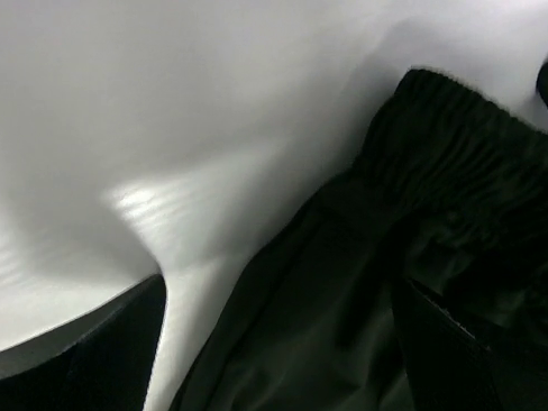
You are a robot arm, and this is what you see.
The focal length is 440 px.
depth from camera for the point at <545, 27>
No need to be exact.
Close to 0.16 m.

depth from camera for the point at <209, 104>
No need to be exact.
Close to 0.12 m.

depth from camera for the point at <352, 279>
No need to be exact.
Close to 0.14 m.

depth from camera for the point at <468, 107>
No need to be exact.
Close to 0.13 m.

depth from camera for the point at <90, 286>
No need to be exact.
Close to 0.14 m.

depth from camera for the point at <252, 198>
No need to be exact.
Close to 0.15 m.

